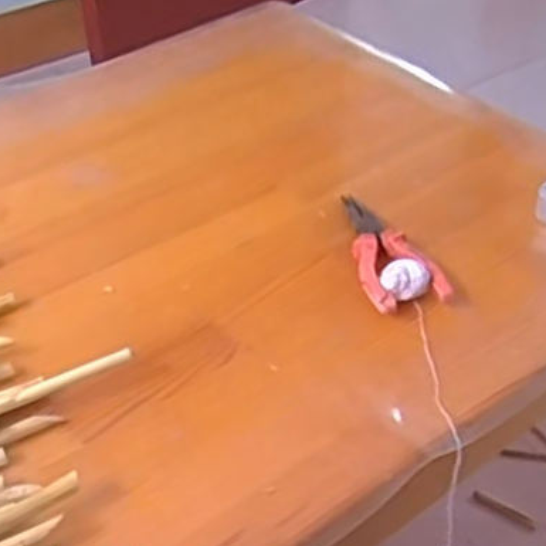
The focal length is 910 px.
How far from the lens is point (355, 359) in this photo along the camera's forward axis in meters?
0.626

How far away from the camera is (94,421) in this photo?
0.583m

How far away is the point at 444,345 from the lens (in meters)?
0.631

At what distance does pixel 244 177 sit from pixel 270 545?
1.200ft

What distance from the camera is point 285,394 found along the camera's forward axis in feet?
1.971

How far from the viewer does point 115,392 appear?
0.604m

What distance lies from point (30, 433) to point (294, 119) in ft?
1.367

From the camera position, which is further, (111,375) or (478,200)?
(478,200)

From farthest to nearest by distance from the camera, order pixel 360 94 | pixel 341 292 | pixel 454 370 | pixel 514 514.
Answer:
pixel 514 514, pixel 360 94, pixel 341 292, pixel 454 370

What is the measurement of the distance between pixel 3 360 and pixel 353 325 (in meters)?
0.244

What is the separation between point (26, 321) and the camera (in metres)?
0.648

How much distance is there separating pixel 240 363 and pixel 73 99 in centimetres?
37.7

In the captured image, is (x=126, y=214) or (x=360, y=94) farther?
(x=360, y=94)

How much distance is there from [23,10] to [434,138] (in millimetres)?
1100

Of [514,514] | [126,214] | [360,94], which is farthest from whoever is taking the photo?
[514,514]

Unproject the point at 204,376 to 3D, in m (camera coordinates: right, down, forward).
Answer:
(-0.046, 0.070, 0.613)

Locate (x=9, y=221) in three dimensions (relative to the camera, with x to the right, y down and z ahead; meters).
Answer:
(-0.215, -0.042, 0.742)

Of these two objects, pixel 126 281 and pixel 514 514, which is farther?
pixel 514 514

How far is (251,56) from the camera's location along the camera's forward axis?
3.112ft

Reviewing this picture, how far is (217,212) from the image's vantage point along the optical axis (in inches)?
29.46

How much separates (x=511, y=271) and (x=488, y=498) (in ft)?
1.382

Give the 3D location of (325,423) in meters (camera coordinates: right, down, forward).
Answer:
(0.034, 0.097, 0.585)

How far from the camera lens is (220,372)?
2.020ft
